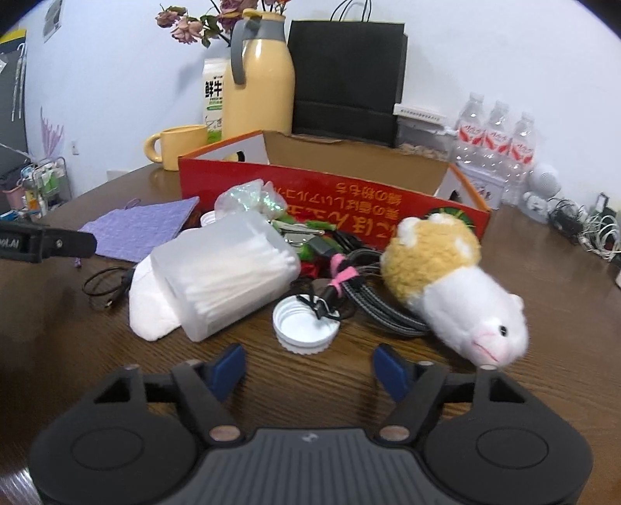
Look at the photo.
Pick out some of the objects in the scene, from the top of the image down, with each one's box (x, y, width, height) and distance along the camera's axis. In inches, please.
- yellow thermos jug: [222, 9, 73, 130], 16.1 in
- black paper bag: [288, 21, 119, 125], 18.3 in
- milk carton: [203, 58, 24, 85], 19.4 in
- clear plastic water bottle: [452, 93, 33, 72], 18.8 in
- clear plastic water bottle: [479, 101, 32, 75], 19.0 in
- clear plastic water bottle: [502, 113, 34, 93], 17.3 in
- yellow mug: [144, 125, 64, 46], 17.2 in
- red cardboard box: [179, 132, 312, 116], 9.6 in
- purple cloth: [79, 197, 120, 66], 10.3 in
- cotton swab container: [151, 211, 149, 131], 6.5 in
- white plastic bottle cap: [200, 211, 16, 16], 10.8 in
- hamster plush toy: [381, 214, 147, 153], 6.3 in
- white plastic bottle cap: [272, 296, 68, 59], 6.7 in

